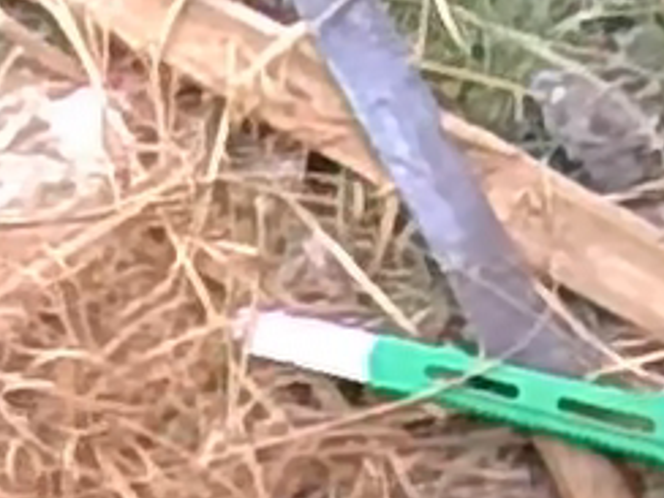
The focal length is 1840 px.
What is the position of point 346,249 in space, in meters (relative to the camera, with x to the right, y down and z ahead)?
(0.006, 0.000, 0.729)

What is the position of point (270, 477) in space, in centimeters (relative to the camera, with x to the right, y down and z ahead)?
(-2.3, 8.5, 68.5)

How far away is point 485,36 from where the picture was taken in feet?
2.46

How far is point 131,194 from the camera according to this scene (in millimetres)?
662

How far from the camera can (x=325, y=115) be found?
737 millimetres

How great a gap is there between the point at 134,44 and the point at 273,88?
0.06m

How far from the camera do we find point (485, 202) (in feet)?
2.35

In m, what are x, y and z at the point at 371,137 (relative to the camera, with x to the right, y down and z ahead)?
(0.015, -0.044, 0.728)

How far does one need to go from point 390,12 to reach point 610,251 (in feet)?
0.43

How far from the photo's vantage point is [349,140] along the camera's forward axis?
0.73m

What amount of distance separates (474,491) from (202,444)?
0.11 meters

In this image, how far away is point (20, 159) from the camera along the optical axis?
675 millimetres

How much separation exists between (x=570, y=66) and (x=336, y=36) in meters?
0.10

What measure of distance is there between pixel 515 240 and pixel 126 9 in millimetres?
183

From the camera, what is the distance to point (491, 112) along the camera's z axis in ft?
2.44

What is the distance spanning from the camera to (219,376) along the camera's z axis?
2.274 ft

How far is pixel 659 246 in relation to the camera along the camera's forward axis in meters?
0.73
